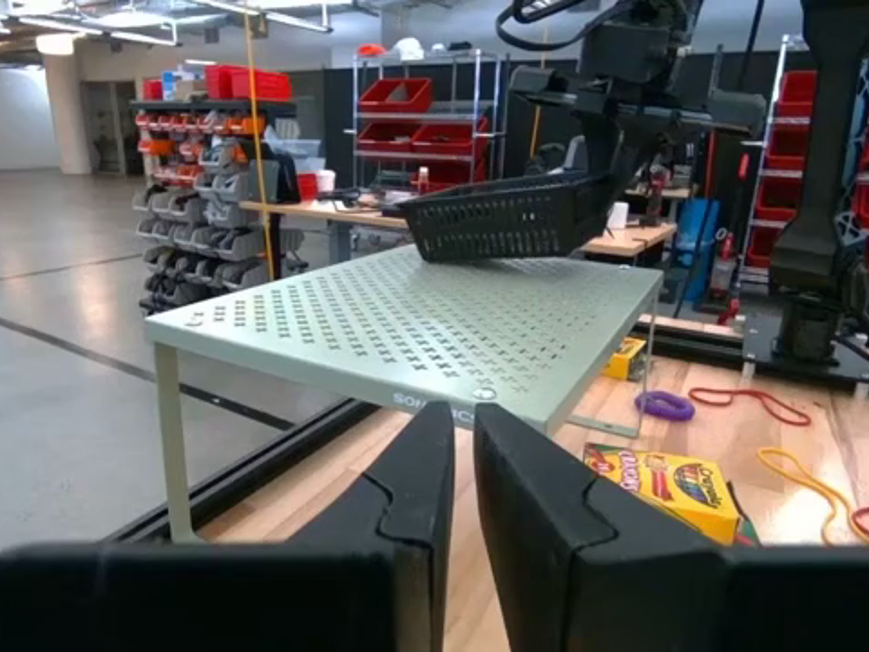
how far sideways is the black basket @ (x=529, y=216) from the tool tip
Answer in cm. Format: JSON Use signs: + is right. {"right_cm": 7.6}
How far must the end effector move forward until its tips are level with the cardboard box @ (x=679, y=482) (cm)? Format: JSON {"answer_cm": 25.4}
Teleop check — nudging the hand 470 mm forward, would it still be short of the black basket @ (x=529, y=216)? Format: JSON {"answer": false}
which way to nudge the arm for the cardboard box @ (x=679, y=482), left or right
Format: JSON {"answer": "right"}
